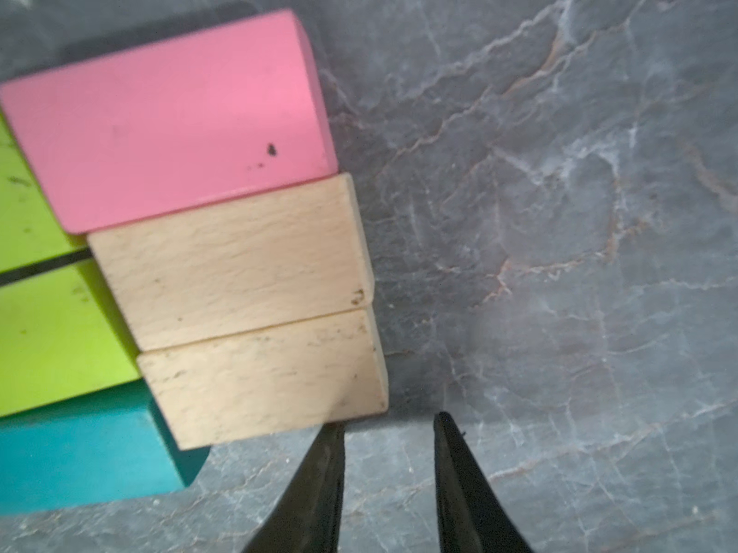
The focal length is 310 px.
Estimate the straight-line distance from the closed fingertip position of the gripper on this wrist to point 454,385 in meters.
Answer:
0.026

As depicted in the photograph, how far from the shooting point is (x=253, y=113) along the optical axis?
62 mm

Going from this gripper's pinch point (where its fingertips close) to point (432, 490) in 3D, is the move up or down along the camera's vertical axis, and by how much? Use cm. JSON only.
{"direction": "down", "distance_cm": 2.3}

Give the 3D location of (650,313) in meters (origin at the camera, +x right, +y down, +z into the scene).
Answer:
(0.084, 0.010, 0.087)

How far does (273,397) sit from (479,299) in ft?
0.201

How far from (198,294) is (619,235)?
0.109m

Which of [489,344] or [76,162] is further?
[489,344]

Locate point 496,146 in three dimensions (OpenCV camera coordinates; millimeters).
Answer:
(32, -30, 75)

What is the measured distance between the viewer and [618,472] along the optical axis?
105 millimetres

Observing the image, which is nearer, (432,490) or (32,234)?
(32,234)

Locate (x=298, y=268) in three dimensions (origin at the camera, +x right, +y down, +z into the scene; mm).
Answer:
(-16, -2, 71)

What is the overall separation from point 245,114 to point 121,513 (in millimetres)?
140

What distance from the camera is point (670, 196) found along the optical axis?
0.077 metres

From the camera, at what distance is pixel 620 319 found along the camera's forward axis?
88 mm

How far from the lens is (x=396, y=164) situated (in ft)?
0.255

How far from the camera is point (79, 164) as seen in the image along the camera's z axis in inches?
2.63

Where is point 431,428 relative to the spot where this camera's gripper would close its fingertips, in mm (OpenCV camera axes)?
(14, -1, 6)

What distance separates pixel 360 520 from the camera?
4.60 inches

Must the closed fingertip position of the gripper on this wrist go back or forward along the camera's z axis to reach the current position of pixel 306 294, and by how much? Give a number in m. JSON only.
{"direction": "back", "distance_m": 0.023}

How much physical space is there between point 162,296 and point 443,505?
0.088m

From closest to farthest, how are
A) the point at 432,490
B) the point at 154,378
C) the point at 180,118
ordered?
the point at 180,118
the point at 154,378
the point at 432,490

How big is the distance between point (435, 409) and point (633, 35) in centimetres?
10.6

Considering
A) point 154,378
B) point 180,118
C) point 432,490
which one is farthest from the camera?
point 432,490

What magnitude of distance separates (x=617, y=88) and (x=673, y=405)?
0.095 metres

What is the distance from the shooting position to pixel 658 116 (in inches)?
2.80

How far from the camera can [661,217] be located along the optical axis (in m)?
0.078
